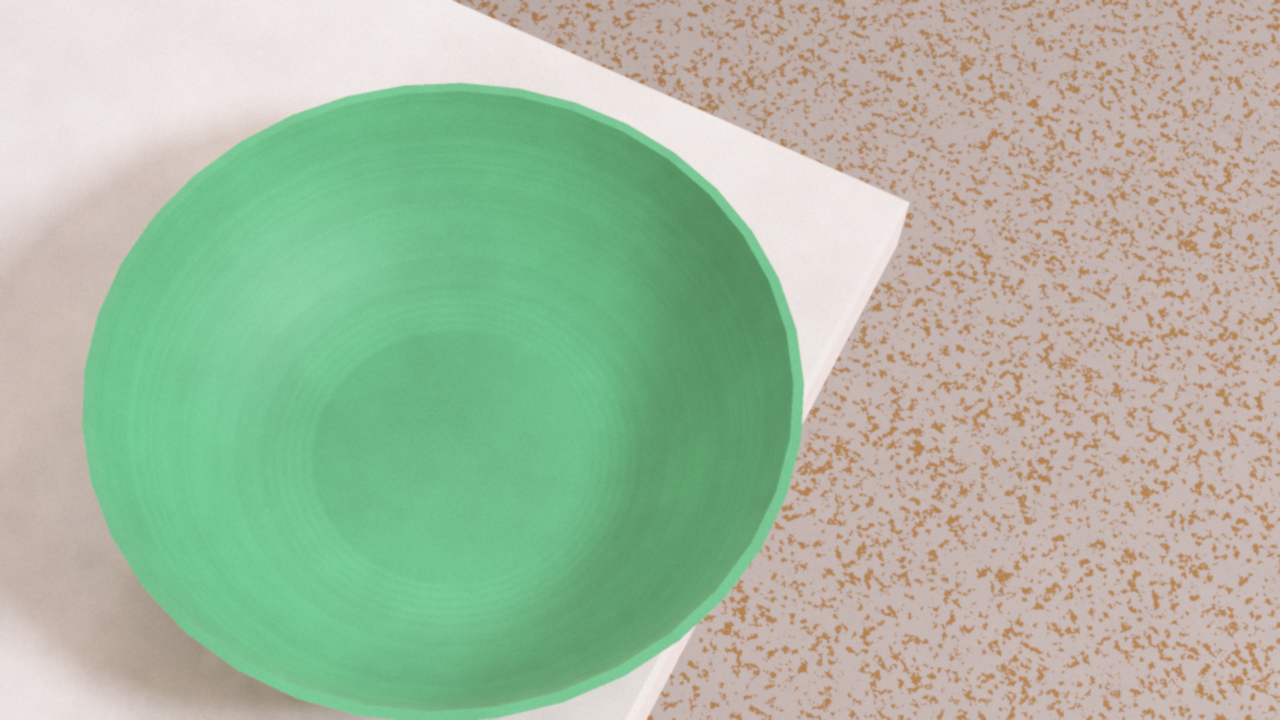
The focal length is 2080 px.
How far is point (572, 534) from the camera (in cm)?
59.4
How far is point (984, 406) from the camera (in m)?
1.60
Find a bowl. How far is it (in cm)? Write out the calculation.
Location: (443, 402)
Endpoints: (83, 401), (802, 401)
Apparent span = 802 - 83 = 719 px
Real span ≈ 19.2 cm
Distance from the camera = focal length * real span / apparent span = 2080 * 19.2 / 719 = 55.5 cm
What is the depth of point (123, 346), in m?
0.57
